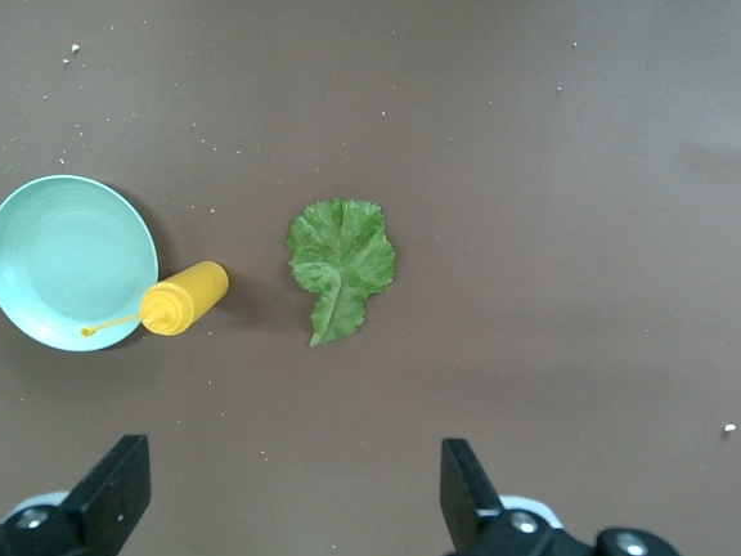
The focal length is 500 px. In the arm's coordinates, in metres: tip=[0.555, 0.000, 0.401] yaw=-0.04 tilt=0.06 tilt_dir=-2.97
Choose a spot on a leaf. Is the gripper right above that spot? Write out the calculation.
Leaf: pixel (340, 264)
Going straight down, the gripper lands at: (340, 277)
Error right in the picture ≈ 0.000 m
Error up in the picture ≈ 0.014 m
Picture right, in the arm's axes = (cos(yaw), sin(yaw)) = (cos(-0.04), sin(-0.04)) = (0.999, -0.040)
Picture up, in the arm's axes = (-sin(yaw), cos(yaw)) = (0.040, 0.999)
Move = error right * picture right + error up * picture up = 0.000 * (0.999, -0.040) + 0.014 * (0.040, 0.999) = (0.001, 0.014) m
Target = tip + move = (0.555, 0.000) + (0.001, 0.014) = (0.556, 0.014) m
Distance to move = sqrt(0.001^2 + 0.014^2) = 0.014 m
Lined up (within 0.02 m)? 0.014 < 0.02, so yes
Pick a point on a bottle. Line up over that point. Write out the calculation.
Bottle: pixel (183, 299)
Going straight down, the gripper lands at: (340, 277)
Error right in the picture ≈ -0.131 m
Error up in the picture ≈ 0.000 m
Picture right, in the arm's axes = (cos(yaw), sin(yaw)) = (cos(-0.04), sin(-0.04)) = (0.999, -0.040)
Picture up, in the arm's axes = (-sin(yaw), cos(yaw)) = (0.040, 0.999)
Move = error right * picture right + error up * picture up = -0.131 * (0.999, -0.040) + 0.000 * (0.040, 0.999) = (-0.131, 0.005) m
Target = tip + move = (0.555, 0.000) + (-0.131, 0.005) = (0.424, 0.005) m
Distance to move = sqrt((-0.131)^2 + 0.005^2) = 0.131 m
Lined up already (within 0.02 m)? 0.131 >= 0.02, so no
